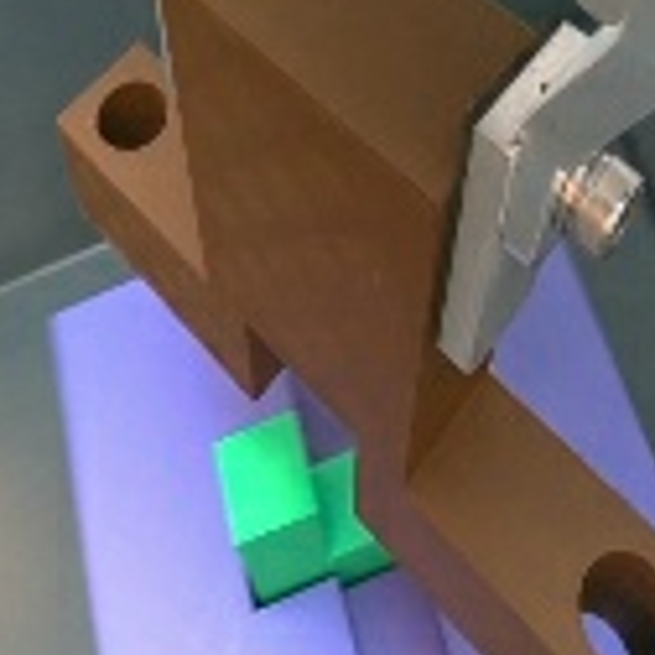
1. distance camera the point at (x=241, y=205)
approximately 15.6 centimetres
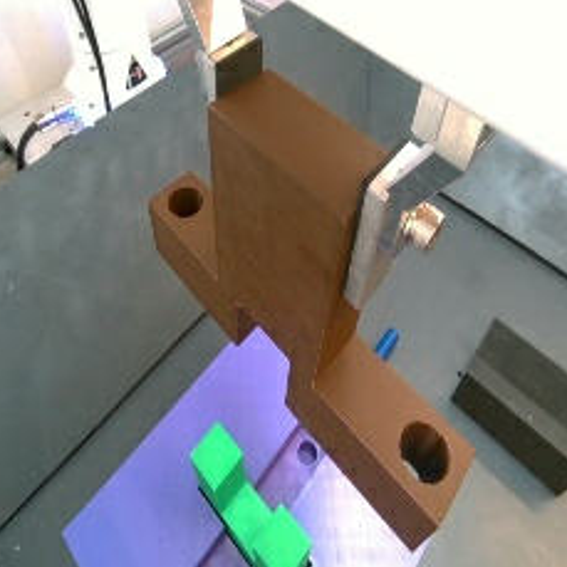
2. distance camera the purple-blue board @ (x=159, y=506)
approximately 32.8 centimetres
